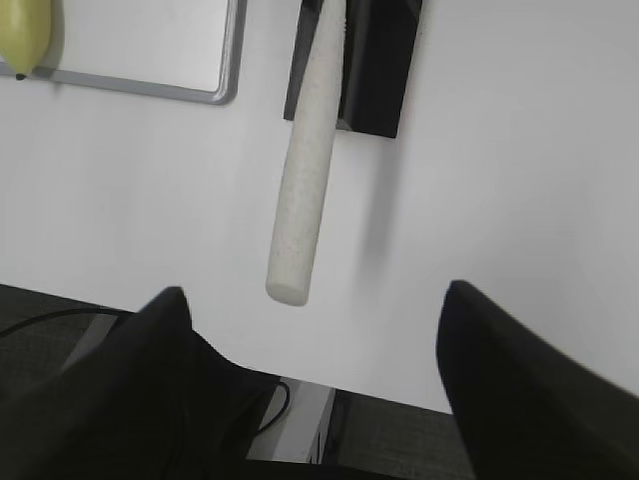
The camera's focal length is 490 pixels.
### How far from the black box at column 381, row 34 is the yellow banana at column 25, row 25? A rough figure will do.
Around 228 mm, point to point.

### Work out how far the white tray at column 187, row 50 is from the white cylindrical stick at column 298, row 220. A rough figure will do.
Just about 198 mm.

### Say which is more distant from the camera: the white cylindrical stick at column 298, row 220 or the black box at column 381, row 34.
The black box lies farther out.

